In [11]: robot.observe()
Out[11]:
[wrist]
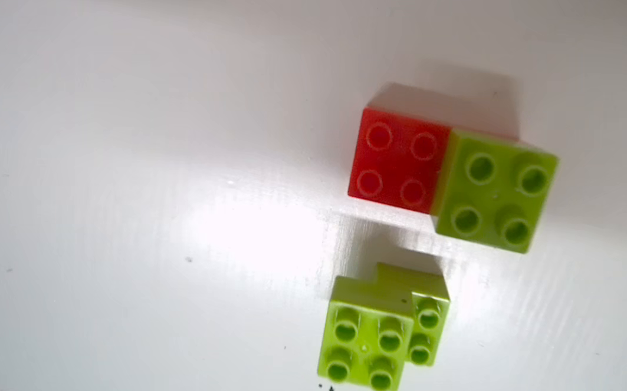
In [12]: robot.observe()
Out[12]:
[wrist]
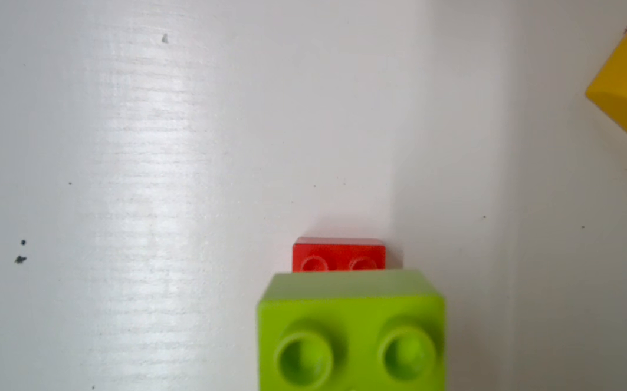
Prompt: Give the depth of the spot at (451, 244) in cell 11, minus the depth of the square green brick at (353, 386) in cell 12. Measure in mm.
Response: 100 mm

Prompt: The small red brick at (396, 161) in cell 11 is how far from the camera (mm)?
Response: about 136 mm

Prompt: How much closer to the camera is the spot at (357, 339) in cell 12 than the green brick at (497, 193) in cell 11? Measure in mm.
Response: 54 mm

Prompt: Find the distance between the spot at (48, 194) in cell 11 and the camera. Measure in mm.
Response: about 189 mm

